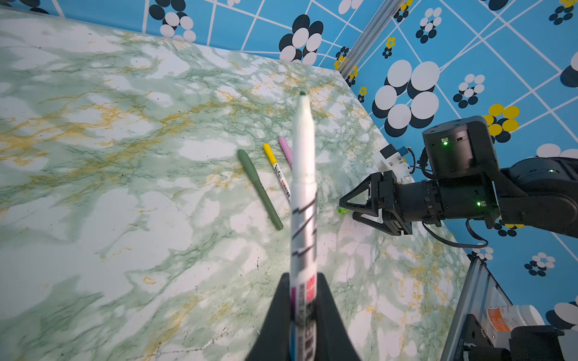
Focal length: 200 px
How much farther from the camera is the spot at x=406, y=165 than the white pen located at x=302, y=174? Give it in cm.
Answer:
29.3
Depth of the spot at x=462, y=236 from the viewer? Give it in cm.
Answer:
59.7
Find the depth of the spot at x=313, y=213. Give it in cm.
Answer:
7.3
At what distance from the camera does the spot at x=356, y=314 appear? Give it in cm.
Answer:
30.6
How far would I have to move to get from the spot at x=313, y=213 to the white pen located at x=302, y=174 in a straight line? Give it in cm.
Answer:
1.4
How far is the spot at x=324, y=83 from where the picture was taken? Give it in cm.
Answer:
63.2
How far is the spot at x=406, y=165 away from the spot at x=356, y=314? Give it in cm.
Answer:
24.3
